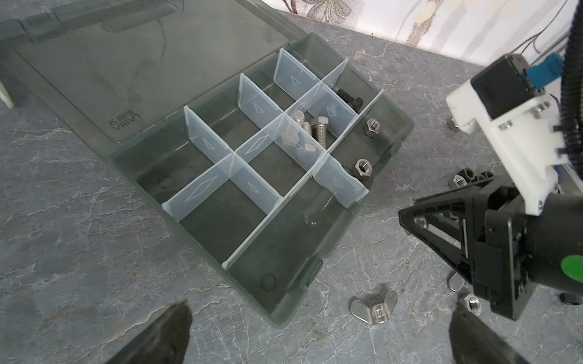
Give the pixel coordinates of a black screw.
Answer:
(349, 100)

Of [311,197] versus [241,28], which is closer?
[311,197]

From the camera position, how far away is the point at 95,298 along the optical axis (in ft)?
0.775

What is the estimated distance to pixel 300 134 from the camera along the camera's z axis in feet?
0.942

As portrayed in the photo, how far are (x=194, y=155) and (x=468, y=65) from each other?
0.611 meters

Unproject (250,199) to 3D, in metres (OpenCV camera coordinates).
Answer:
(-0.043, 0.017, 0.297)

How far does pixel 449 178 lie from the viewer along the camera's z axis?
0.392 m

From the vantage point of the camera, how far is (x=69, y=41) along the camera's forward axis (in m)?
0.315

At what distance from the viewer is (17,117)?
0.908 feet

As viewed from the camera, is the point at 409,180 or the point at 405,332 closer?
the point at 405,332

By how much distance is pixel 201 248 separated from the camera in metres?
0.221

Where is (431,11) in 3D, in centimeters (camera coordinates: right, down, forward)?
(29.1, -32.9, 49.3)

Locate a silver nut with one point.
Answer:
(472, 303)

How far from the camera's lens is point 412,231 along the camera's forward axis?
22.7 centimetres

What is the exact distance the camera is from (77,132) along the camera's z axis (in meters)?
0.254

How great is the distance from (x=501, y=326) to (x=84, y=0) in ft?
2.099

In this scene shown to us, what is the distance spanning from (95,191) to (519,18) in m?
0.811

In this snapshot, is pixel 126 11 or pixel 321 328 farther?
pixel 126 11

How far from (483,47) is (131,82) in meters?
0.722

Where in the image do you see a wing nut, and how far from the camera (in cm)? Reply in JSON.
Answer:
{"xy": [373, 308], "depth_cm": 27.2}
